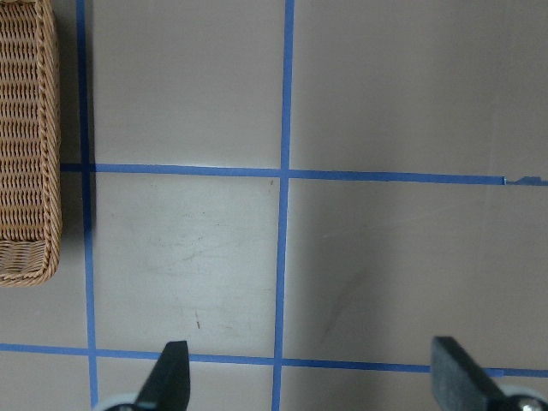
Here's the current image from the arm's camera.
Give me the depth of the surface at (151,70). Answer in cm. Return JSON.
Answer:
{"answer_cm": 45.5}
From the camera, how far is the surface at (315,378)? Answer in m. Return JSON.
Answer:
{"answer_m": 0.501}
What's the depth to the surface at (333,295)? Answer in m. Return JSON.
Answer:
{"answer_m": 0.484}
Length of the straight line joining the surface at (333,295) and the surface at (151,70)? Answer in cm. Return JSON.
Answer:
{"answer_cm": 34.1}
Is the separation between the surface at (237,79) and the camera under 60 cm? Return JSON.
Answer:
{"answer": true}
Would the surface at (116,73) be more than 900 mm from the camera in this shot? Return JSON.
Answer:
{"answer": false}
